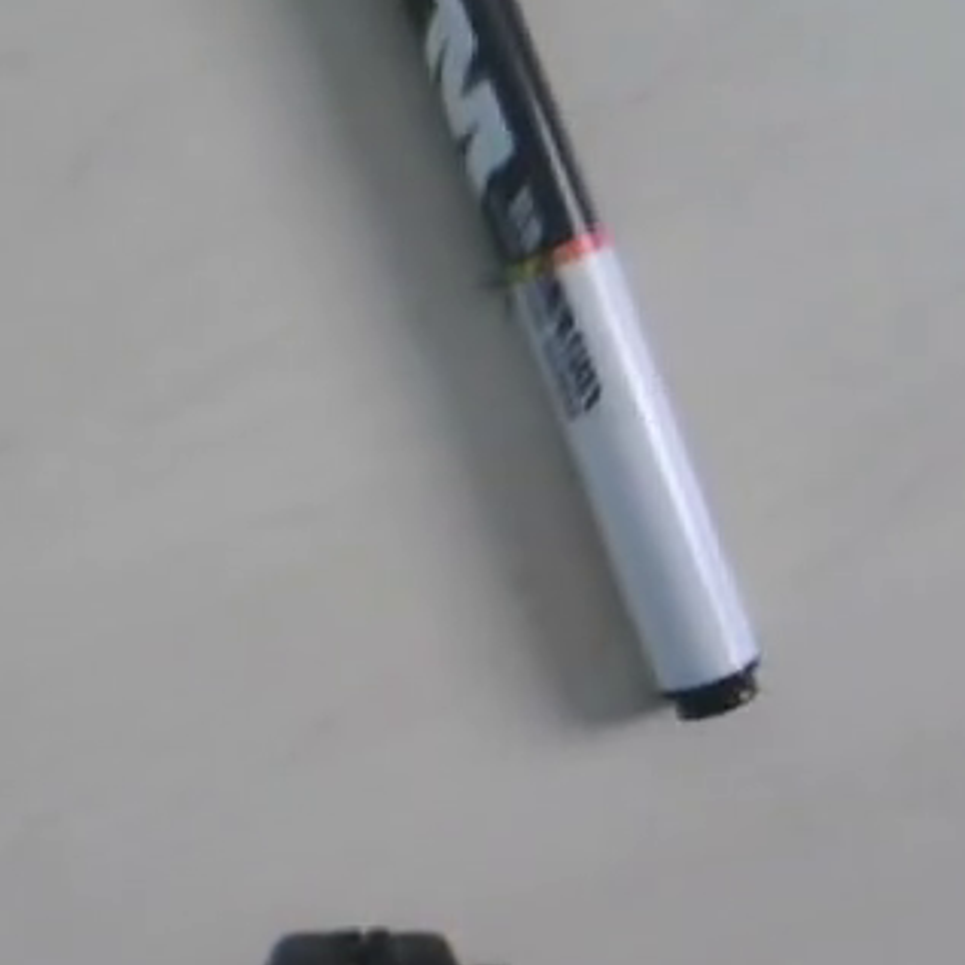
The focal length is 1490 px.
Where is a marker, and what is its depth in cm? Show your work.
Position in the image: (586, 363)
Opposite edges: (537, 357), (641, 320)
Size in the image = √((641 - 537)² + (357 - 320)²) = 110 px
True size ≈ 1.6 cm
Depth = focal length × true size / size in the image = 1490 × 1.6 / 110 = 21.7 cm
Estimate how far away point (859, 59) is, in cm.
22.9
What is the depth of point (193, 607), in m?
0.230
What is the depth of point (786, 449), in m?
0.236
